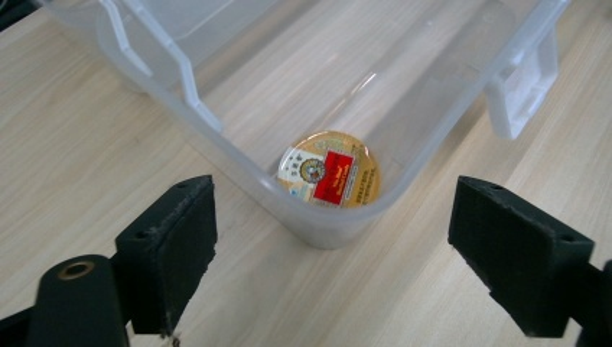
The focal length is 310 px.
<question>What distance is point (376, 310) from the camera at in cm?</question>
<answer>From the look of it, point (376, 310) is 20.3 cm from the camera.</answer>
<question>What depth would a depth sensor at the camera report for point (530, 162) in cm?</question>
<answer>The distance between the lens and point (530, 162) is 24.2 cm.</answer>
<question>nearer the camera? point (429, 166) or point (176, 25)</question>
<answer>In the comparison between point (429, 166) and point (176, 25), the closer to the camera is point (429, 166).</answer>
<question>distance camera point (133, 175)
I need it in cm.</question>
<answer>The z-distance from the camera to point (133, 175) is 24.3 cm.</answer>
<question>Range to point (33, 198) in cm?</question>
<answer>Point (33, 198) appears at a camera distance of 23.7 cm.</answer>
